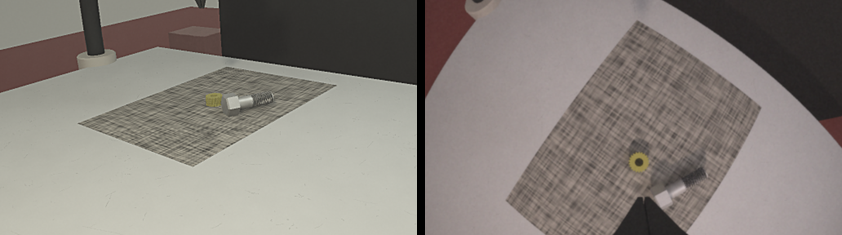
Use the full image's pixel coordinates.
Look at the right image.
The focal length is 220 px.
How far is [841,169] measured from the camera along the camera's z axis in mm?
315

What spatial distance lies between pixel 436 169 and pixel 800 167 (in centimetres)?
67.5

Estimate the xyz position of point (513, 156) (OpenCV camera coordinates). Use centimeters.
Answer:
(-18.6, 6.1, 30.4)

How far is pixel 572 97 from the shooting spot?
319mm

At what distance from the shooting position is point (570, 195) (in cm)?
29.9

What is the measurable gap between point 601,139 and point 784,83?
72.2cm

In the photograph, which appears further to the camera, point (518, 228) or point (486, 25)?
point (486, 25)

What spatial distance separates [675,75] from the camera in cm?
32.8

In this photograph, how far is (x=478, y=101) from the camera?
12.33 inches

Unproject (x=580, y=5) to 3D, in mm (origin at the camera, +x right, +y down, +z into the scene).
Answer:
(-92, -194, 342)

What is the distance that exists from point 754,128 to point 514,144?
1.251ft

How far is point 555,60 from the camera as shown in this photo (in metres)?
0.33

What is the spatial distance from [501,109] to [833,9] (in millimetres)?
718

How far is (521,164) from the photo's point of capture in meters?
0.30

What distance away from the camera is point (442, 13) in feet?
3.68
